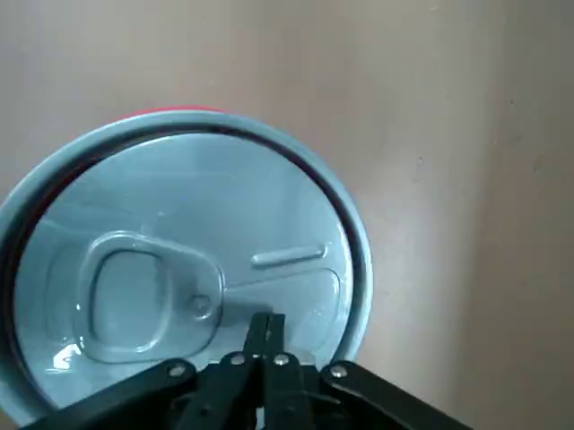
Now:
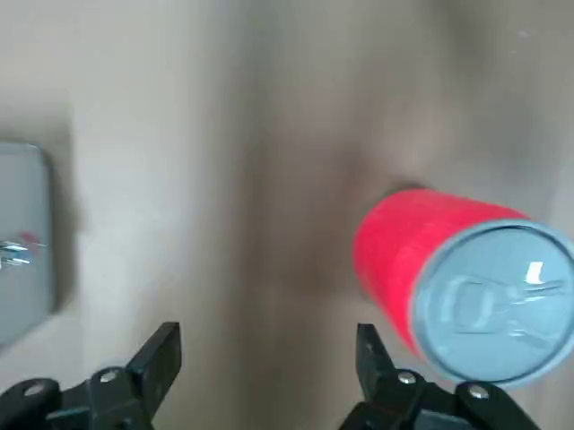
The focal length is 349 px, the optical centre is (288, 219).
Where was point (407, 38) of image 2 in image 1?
out of view
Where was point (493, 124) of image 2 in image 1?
[308, 54]
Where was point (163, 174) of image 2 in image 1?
out of view
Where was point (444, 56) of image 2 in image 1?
out of view
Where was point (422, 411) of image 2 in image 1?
on the gripper
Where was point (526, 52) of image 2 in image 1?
out of view
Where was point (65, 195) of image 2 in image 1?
out of view
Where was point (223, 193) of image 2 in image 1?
out of view
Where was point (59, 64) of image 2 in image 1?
out of view
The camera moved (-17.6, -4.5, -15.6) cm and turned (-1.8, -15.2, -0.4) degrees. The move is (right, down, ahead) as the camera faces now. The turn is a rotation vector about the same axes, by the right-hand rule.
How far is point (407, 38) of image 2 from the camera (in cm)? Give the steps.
Match in image 1: out of view, so can't triangulate
Estimated depth: about 46.6 cm
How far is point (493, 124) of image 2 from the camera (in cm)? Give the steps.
Match in image 1: (308, 54)
Lens distortion: small
Corrected for the turn = (308, 54) rotated by (1.8, 15.2, 0.4) degrees = (407, 31)
Shift in y = 31 - 124 = -93 px
Pixels from centre = 31 - 219 = -188 px
Depth = (focal length * move down - pixels from centre * move ahead) / shift = (349 * (-4.5) - (-188) * (-15.6)) / (-93) = (-1570.5 - 2932.8) / (-93) = -4503.3 / (-93) = 48.4 cm
